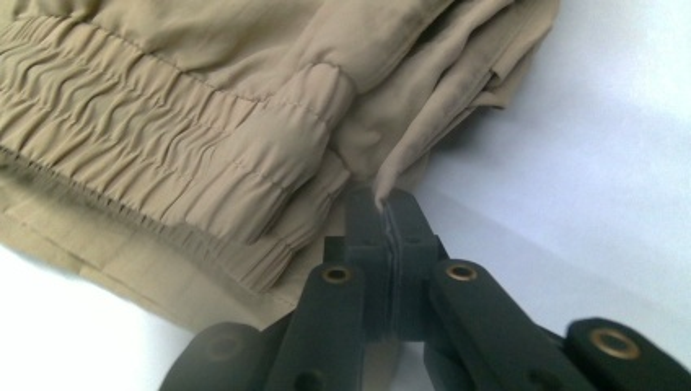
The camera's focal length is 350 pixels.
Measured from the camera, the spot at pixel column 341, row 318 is 2.3 in away.
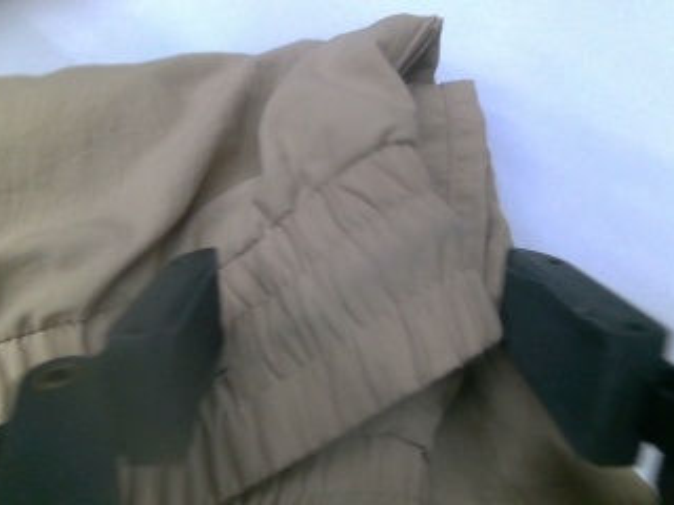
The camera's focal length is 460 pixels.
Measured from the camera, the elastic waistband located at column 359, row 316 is 3.9 in away.
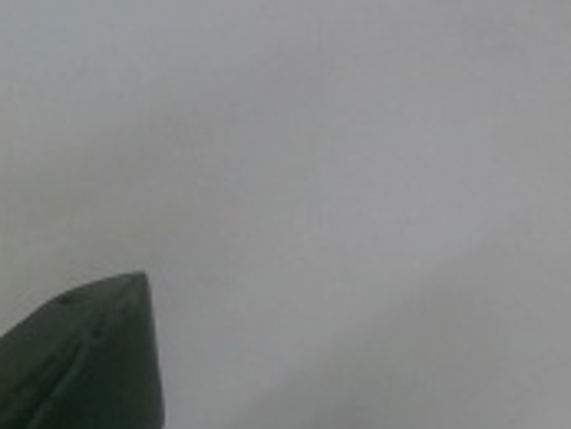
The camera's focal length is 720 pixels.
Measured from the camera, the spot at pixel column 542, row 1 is 9.3 in away.
